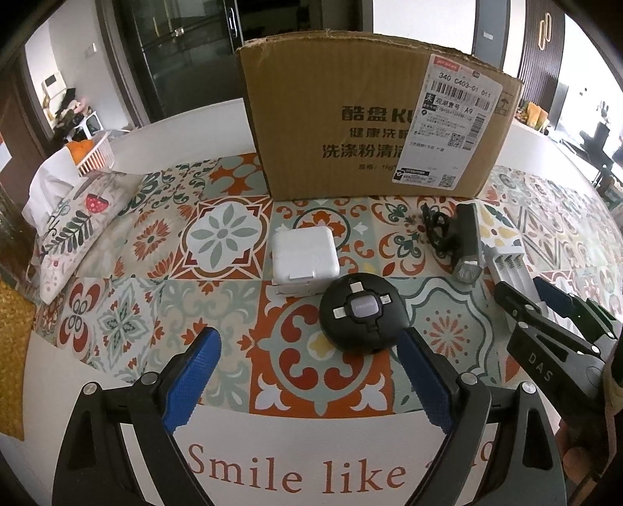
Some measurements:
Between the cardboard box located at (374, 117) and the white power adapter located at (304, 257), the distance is twelve centimetres.
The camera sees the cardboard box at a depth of fifteen centimetres.
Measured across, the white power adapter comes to four centimetres.
